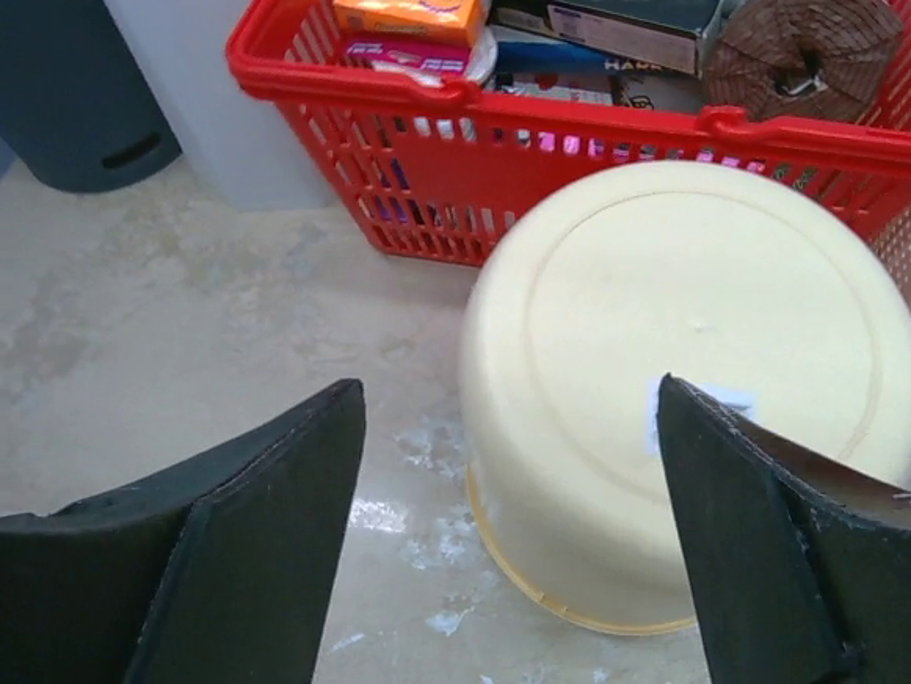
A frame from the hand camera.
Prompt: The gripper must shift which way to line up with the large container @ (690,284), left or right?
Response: right

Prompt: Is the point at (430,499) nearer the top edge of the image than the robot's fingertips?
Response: No.

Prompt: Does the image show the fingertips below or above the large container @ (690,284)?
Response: The fingertips appear below the large container @ (690,284) in the image.

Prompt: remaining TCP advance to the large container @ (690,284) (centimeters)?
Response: About 10.1 centimeters, forward only.

